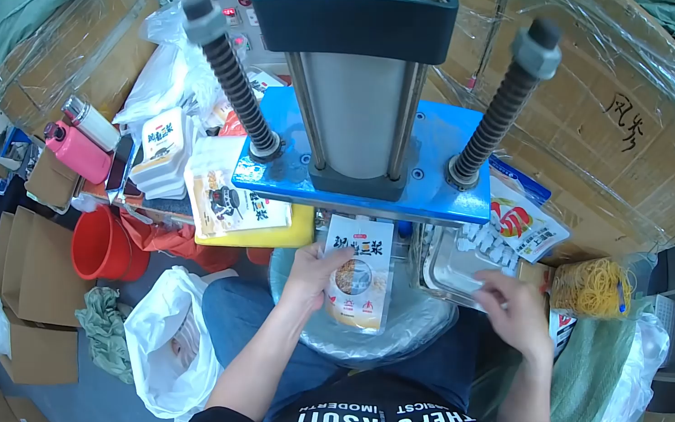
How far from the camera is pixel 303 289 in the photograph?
1.120 ft

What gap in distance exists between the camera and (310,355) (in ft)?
1.572

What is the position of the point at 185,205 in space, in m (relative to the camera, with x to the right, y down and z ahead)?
(-0.300, -0.009, 0.495)

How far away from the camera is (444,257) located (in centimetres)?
41.8

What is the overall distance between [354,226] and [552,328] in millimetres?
378

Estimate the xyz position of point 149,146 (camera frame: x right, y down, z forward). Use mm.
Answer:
(-393, -133, 480)

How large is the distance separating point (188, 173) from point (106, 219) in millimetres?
927

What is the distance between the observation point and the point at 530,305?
0.816 feet

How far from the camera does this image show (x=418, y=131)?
0.249m

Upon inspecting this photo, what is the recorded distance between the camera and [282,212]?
435mm

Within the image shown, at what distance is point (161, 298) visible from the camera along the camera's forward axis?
669 mm

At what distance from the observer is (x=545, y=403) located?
0.749 ft

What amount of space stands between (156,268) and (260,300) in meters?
1.036

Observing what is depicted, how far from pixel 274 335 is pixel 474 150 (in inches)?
11.83

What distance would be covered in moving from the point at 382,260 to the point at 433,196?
0.173 m

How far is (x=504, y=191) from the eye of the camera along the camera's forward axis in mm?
322

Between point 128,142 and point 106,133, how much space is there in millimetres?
72

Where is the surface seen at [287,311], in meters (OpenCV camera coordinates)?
(-0.062, 0.125, 0.330)
